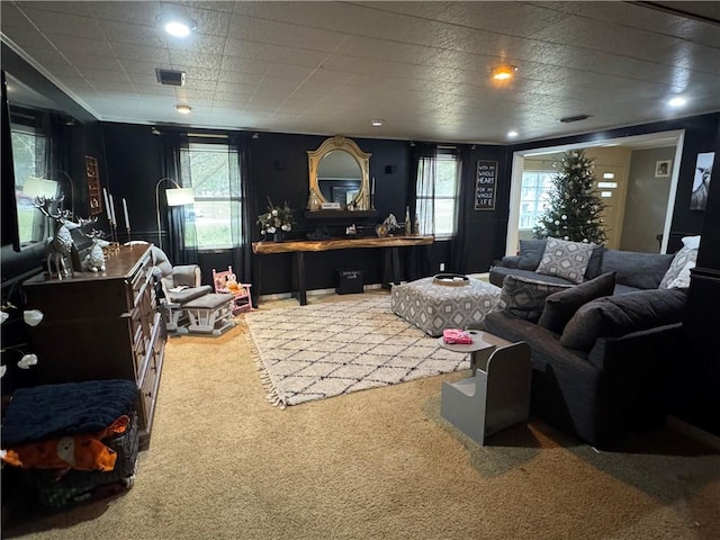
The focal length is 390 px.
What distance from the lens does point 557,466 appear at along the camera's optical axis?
2.08 metres

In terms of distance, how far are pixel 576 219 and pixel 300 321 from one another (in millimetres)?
4702

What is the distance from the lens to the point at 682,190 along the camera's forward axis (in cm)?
422

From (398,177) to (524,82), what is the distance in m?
3.23

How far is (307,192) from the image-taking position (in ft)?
18.1

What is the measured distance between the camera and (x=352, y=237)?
5.74 metres

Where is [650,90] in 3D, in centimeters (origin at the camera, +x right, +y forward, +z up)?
(233, 312, 144)

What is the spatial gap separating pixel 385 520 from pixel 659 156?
8.00m

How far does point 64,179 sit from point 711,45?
4094 mm

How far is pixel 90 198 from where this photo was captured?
11.6 ft

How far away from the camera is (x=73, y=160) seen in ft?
10.1

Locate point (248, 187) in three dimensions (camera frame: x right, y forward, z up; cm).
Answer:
(-147, 509, 108)

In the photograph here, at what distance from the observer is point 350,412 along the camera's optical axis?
262 cm

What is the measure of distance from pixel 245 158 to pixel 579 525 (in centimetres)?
486

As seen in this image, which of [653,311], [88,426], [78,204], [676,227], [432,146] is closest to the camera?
[88,426]

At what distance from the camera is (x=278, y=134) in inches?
206

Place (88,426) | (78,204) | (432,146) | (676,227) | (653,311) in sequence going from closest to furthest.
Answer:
(88,426), (653,311), (78,204), (676,227), (432,146)

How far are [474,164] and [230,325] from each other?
4.61 metres

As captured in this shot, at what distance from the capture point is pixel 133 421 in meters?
2.07

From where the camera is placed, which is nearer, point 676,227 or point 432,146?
point 676,227

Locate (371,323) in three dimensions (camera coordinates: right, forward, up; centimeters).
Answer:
(13, 437, -60)

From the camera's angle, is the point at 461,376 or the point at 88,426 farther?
the point at 461,376

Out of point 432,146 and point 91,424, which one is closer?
point 91,424
